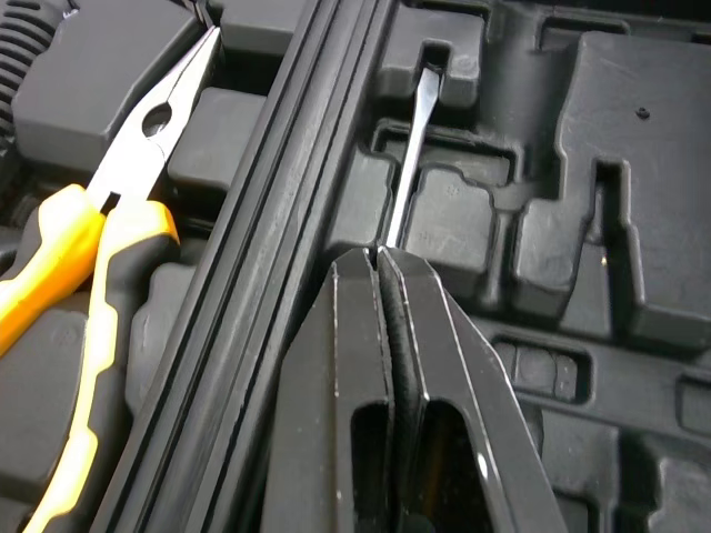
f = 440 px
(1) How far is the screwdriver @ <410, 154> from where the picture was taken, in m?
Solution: 0.116 m
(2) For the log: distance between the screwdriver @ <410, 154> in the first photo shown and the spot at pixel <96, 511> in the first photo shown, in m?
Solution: 0.105 m
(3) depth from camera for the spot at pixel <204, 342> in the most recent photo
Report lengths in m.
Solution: 0.085 m
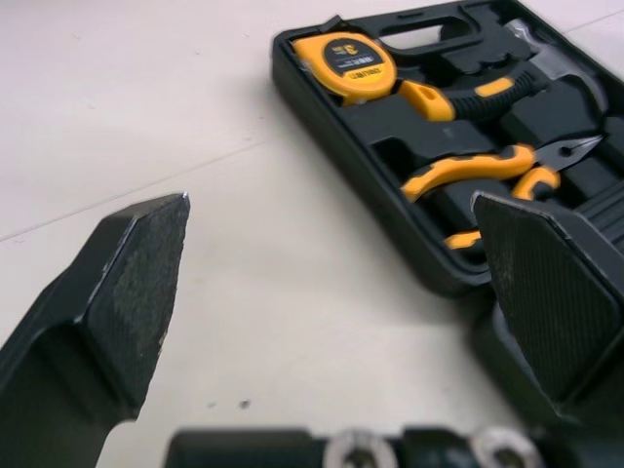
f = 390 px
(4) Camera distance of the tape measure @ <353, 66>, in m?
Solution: 0.232 m
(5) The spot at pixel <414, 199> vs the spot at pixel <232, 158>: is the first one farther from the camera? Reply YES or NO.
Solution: NO
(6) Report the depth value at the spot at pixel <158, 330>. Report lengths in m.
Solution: 0.077 m
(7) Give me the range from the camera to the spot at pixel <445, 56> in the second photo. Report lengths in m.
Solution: 0.257 m
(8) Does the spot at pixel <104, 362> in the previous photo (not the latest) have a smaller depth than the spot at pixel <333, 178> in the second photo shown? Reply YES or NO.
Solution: YES
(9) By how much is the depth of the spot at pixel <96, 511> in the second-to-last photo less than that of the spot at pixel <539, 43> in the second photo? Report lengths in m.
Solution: 0.199 m
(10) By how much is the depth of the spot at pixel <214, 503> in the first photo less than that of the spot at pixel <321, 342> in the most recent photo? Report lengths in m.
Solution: 0.087 m
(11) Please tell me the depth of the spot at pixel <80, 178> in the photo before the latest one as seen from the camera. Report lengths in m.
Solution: 0.127 m
